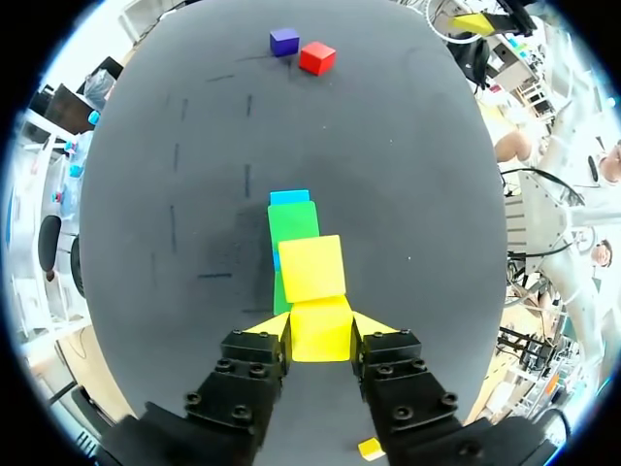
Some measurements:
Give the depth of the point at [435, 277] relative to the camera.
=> about 20.7 cm
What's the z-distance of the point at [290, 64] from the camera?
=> about 18.6 cm
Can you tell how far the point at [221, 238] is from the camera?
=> about 17.5 cm
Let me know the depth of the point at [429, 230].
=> about 20.6 cm
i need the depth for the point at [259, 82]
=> about 18.1 cm
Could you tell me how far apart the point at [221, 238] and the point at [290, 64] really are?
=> about 22.5 cm
